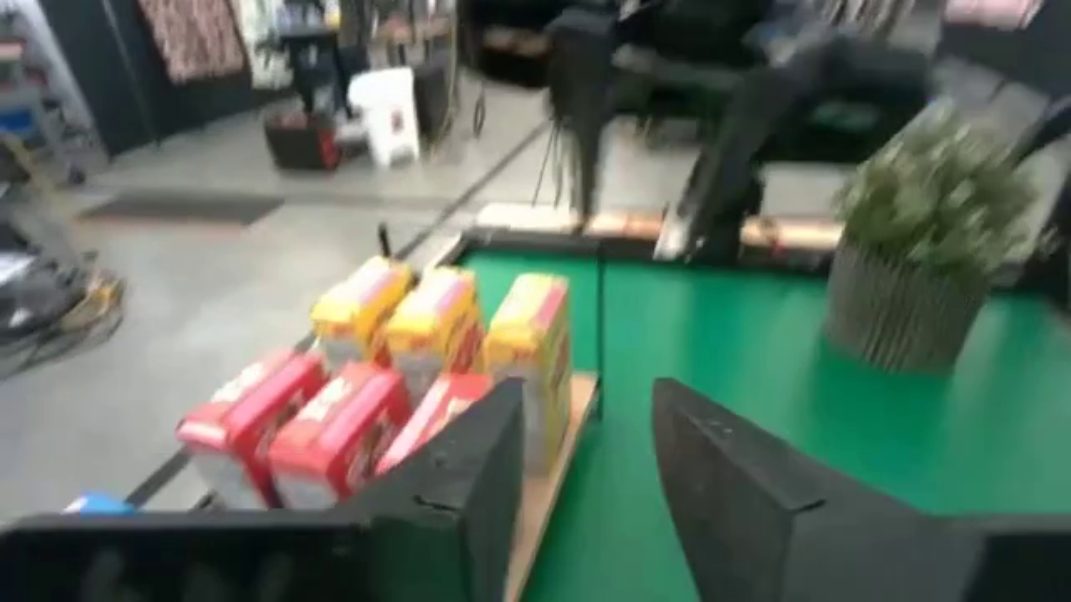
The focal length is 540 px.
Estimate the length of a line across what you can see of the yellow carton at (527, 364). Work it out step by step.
Actual size ≈ 14.1 cm
Edges: (524, 275), (532, 470)
Size in pixels = √((532 - 524)² + (470 - 275)²) = 195 px
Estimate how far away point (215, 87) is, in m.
5.357
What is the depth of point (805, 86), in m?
0.198
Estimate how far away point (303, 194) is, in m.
3.770
